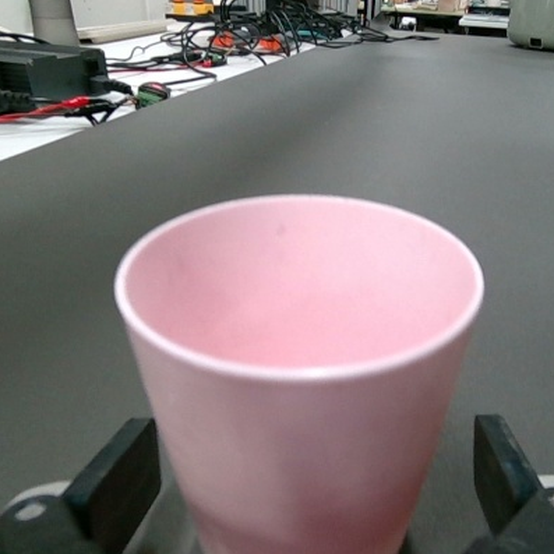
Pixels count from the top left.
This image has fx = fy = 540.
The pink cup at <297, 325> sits 1.7 inches from the gripper's fingertips.
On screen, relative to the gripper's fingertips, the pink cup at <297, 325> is higher.
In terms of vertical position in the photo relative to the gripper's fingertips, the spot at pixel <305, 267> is further up.
